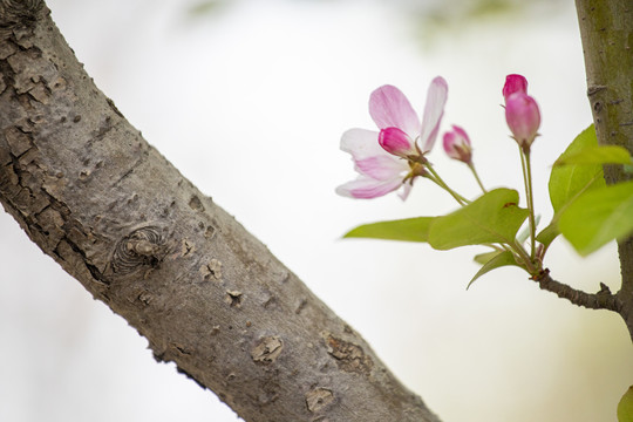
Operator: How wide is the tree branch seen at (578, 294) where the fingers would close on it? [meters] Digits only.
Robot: 0.004
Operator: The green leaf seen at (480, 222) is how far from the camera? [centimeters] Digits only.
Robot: 26.0
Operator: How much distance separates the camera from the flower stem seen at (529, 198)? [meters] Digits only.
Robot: 0.270
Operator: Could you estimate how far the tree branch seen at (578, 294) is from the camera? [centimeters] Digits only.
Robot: 29.3
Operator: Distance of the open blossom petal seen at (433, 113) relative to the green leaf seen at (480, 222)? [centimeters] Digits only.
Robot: 4.1
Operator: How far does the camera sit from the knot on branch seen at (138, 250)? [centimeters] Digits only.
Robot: 29.7
